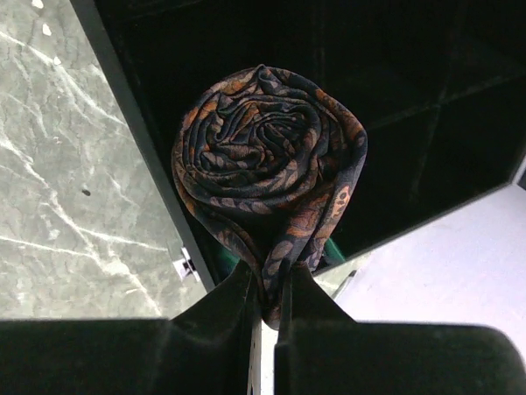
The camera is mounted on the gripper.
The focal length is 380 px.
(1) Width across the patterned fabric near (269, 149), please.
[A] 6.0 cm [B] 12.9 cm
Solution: A
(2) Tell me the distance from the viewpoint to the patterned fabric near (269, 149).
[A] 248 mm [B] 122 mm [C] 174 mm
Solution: B
